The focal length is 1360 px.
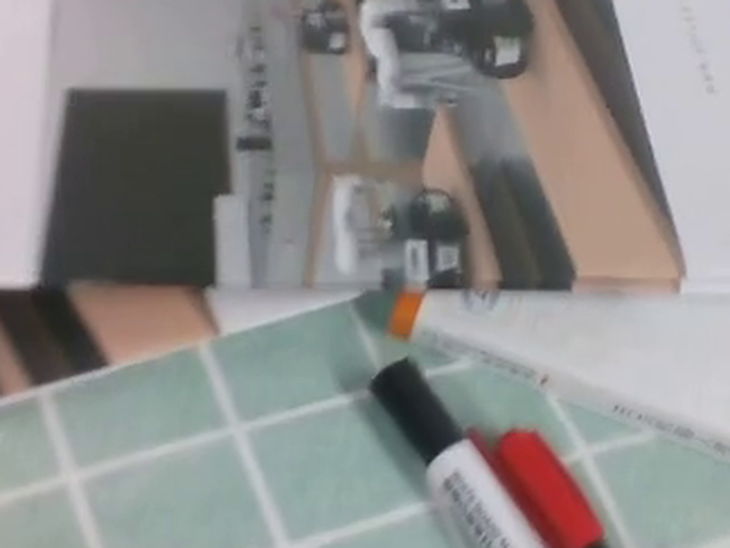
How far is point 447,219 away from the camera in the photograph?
1.439 feet

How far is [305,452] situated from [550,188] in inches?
4.99

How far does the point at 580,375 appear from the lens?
0.42 m

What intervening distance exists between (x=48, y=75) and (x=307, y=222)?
0.10 m

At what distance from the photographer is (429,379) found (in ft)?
1.37

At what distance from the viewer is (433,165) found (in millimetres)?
451

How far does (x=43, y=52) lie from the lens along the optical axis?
44.7cm

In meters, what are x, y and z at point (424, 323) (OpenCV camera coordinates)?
(0.019, 0.015, 0.423)

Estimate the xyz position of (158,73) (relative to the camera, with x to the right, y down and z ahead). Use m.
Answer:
(-0.067, -0.065, 0.450)

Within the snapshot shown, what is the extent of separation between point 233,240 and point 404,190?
0.06 m

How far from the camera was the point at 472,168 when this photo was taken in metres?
0.45

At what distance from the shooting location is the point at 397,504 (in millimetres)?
391

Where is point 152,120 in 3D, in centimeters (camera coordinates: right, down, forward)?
(-6.8, -4.9, 43.9)

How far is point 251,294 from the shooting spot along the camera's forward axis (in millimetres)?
419

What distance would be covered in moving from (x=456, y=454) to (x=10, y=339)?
132mm

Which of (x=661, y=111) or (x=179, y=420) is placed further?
(x=661, y=111)

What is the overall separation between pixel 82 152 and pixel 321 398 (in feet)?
0.35

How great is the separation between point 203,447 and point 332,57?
0.15 m

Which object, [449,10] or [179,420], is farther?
[449,10]

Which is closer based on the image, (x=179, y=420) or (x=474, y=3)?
(x=179, y=420)

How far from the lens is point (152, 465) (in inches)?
15.13
